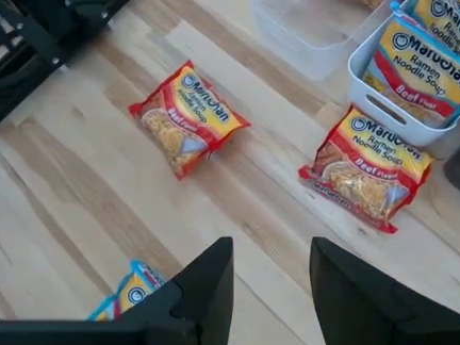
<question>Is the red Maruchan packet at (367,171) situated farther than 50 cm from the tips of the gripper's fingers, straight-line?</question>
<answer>No</answer>
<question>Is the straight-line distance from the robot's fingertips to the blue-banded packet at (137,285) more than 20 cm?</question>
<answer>Yes</answer>
